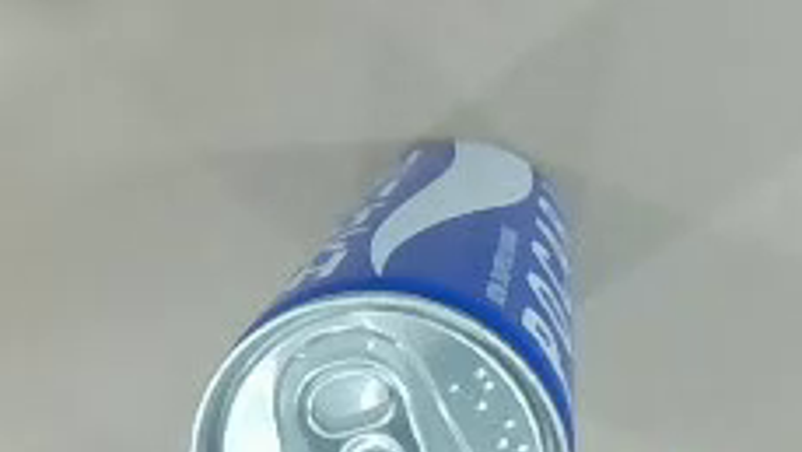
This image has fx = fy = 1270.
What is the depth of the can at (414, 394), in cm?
17.0
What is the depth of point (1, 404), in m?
0.312
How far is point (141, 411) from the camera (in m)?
0.307
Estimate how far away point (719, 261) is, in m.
0.285
